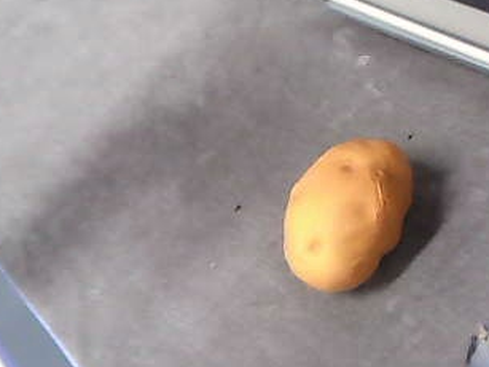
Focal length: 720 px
1. Test: the potato at (349, 203) width greater than 1.5 inches?
A. Yes
B. No
A
